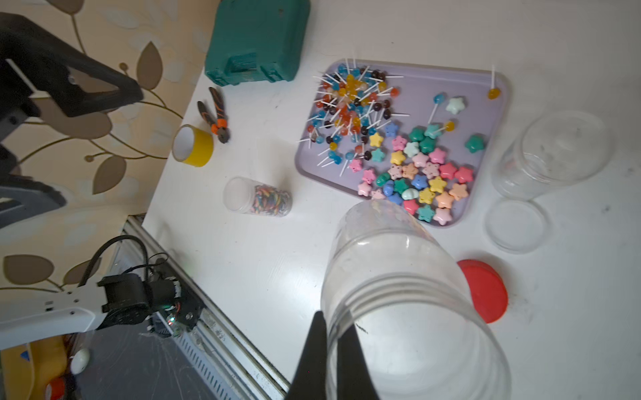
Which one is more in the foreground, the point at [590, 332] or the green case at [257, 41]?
point at [590, 332]
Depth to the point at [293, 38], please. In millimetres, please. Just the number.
462
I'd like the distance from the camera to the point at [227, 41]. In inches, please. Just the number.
20.8
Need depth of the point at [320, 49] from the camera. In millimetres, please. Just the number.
476
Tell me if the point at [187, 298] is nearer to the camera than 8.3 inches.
No.
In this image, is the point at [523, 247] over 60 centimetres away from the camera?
No.
